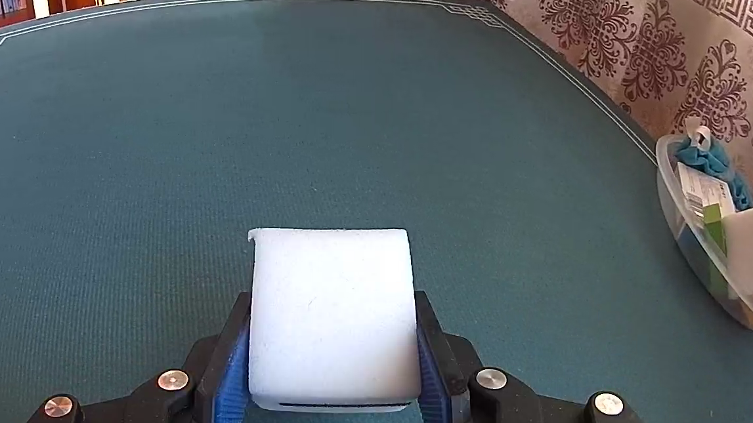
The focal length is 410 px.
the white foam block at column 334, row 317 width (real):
0.043 meters
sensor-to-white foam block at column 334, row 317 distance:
0.101 meters
